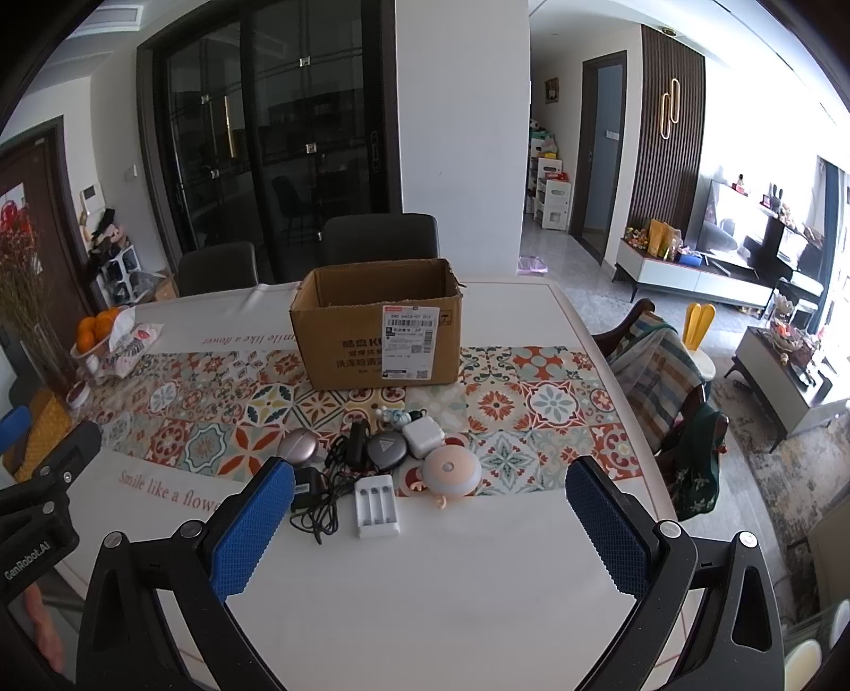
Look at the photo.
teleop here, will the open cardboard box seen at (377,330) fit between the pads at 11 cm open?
No
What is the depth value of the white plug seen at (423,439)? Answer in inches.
16.0 in
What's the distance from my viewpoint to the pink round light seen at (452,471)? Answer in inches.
14.4 in
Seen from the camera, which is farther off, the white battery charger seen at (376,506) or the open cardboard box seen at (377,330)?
The open cardboard box
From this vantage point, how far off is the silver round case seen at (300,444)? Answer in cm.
40.1 cm
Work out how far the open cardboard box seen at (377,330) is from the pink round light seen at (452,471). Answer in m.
0.210 m
